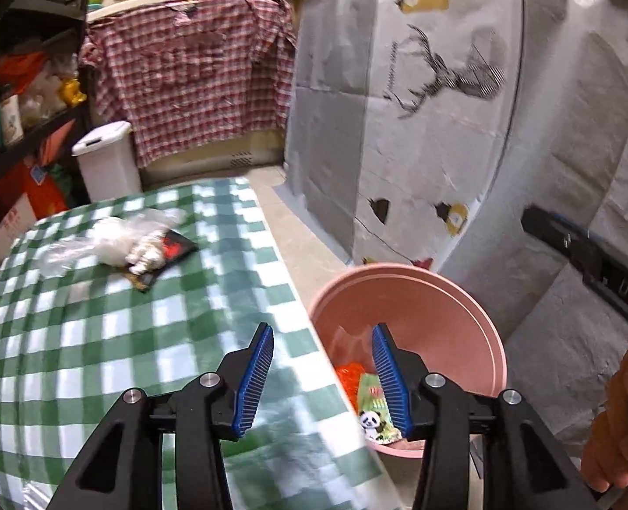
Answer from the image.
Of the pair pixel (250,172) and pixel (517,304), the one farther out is pixel (250,172).
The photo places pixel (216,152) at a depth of 41.9 inches.
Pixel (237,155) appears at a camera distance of 44.3 inches.
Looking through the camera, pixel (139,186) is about 34.5 inches away.
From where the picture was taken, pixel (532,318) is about 11.2 inches away.
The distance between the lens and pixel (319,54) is 25.3 inches.
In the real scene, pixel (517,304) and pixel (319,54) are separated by 31.5 inches, point to point.
